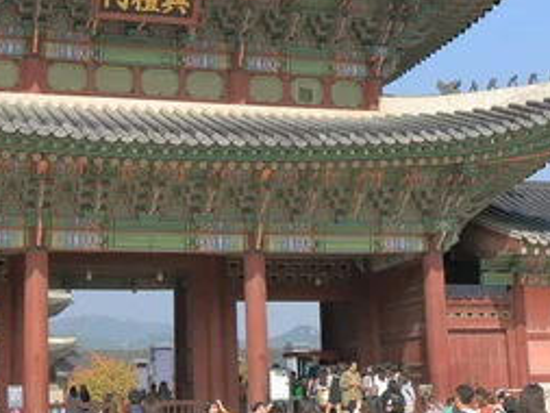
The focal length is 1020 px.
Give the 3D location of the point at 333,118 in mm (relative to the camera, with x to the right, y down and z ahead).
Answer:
(1293, -1959, 22799)

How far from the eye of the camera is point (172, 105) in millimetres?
21975

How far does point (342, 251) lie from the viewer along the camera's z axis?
2209 cm

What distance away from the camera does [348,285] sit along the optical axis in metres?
25.5

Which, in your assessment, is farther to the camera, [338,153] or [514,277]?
[514,277]

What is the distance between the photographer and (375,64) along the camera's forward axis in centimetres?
2376

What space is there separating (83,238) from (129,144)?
8.67 ft

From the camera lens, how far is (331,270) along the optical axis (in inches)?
1002

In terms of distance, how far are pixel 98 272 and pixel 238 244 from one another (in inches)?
154

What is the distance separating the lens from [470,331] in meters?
23.3

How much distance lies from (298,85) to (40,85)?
232 inches

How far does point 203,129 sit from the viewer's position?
20.1 metres

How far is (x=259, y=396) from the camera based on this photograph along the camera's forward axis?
20.1 meters

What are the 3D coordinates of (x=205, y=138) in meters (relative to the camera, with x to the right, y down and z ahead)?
(-1.32, -1.30, 19.30)

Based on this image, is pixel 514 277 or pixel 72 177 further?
pixel 514 277

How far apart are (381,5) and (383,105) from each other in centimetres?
227

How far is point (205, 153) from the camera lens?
19.2m

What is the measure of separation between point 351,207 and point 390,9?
4.84 metres

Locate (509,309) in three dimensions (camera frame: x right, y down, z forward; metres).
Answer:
(5.35, 2.36, 23.73)

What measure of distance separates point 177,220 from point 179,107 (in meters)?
2.60

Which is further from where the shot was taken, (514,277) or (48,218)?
(514,277)
